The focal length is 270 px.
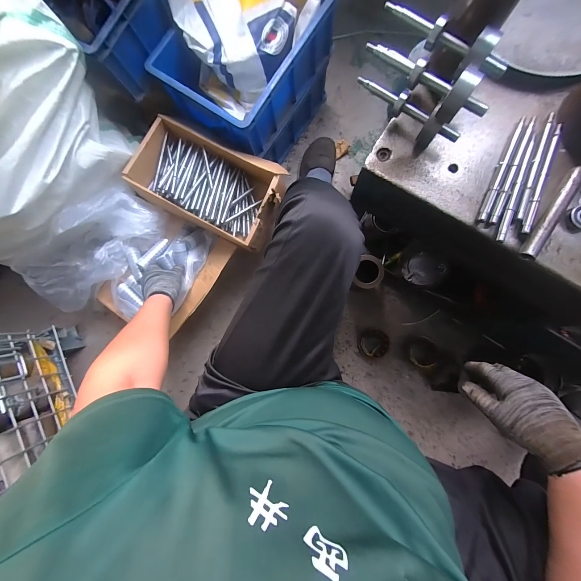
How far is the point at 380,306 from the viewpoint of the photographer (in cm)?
79.3

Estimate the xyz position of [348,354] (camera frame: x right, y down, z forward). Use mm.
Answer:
(178, 195, 815)

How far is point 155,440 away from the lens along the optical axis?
21.9cm

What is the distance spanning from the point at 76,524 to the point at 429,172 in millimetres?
508

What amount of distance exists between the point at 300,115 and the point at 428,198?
0.57 m

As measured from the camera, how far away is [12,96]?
1.520 feet

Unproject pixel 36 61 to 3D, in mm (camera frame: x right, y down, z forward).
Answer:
(-441, -397, 462)

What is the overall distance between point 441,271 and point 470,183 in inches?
15.77

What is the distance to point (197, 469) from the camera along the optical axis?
0.19 meters

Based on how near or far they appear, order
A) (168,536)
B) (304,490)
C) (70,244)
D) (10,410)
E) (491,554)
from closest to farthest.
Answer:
1. (168,536)
2. (304,490)
3. (491,554)
4. (10,410)
5. (70,244)

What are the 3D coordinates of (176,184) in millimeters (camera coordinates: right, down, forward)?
(-292, -269, 679)

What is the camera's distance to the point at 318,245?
1.129ft

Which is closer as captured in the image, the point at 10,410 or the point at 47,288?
the point at 10,410

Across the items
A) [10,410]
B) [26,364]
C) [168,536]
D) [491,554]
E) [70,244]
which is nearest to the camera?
[168,536]

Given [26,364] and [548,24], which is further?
[26,364]

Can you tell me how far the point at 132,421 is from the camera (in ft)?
0.82

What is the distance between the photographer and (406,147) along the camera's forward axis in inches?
15.66

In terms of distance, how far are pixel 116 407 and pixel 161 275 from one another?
1.253 feet

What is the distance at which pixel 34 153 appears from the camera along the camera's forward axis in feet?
1.65

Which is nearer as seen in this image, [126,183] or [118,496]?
[118,496]

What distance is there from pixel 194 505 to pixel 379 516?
18.8cm

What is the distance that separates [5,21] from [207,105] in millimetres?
317

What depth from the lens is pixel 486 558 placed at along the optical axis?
36.3cm
